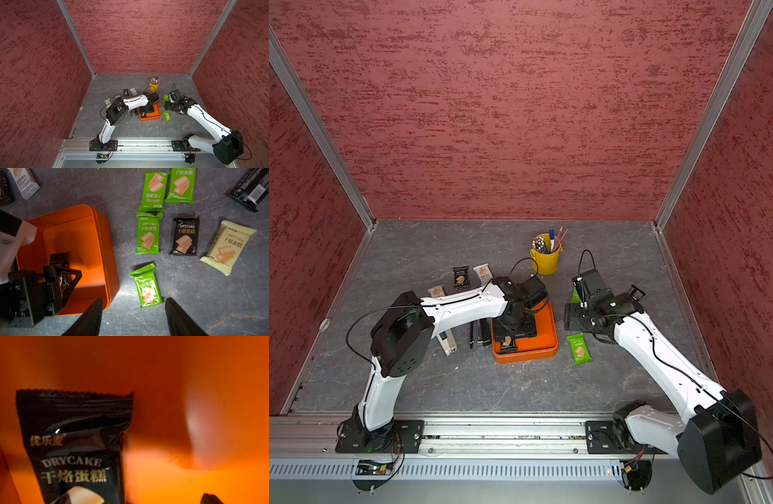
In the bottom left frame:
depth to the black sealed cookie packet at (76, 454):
9 centimetres
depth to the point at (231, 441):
10 centimetres
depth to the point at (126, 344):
8 centimetres
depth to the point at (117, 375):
8 centimetres
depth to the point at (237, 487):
12 centimetres
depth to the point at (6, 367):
8 centimetres
